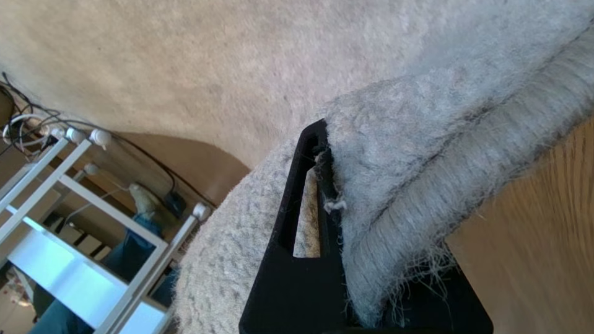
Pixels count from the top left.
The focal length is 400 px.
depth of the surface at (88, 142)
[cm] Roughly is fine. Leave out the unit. 110
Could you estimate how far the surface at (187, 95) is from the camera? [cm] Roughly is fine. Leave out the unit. 62
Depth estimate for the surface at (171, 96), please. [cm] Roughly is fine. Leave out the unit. 66
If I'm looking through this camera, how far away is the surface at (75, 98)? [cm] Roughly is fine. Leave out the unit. 98
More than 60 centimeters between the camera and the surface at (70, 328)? Yes.
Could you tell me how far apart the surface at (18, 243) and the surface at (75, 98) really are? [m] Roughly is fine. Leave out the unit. 0.82
